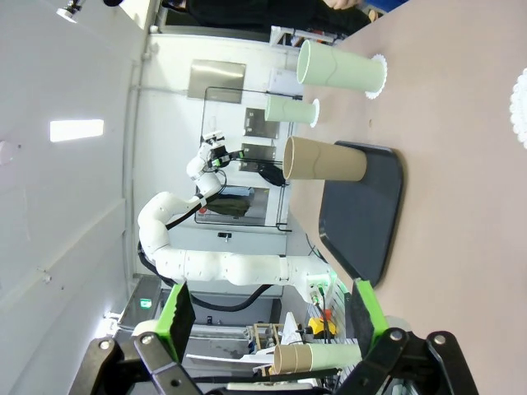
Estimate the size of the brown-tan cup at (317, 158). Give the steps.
Real size ≈ 16.9 cm
Edge pixels: (284, 157), (366, 160)
Apparent size = √((366 - 284)² + (160 - 157)²) = 82 px
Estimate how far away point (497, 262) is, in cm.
24.9
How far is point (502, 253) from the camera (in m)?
0.244
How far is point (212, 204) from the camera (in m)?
4.249
